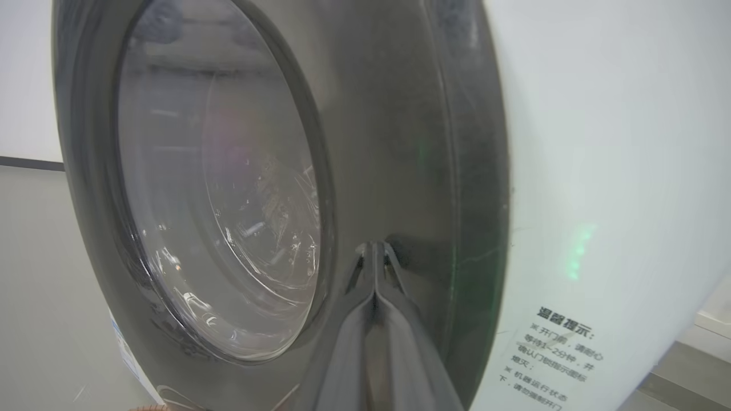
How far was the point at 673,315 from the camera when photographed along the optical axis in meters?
0.105

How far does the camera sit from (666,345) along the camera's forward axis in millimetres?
108
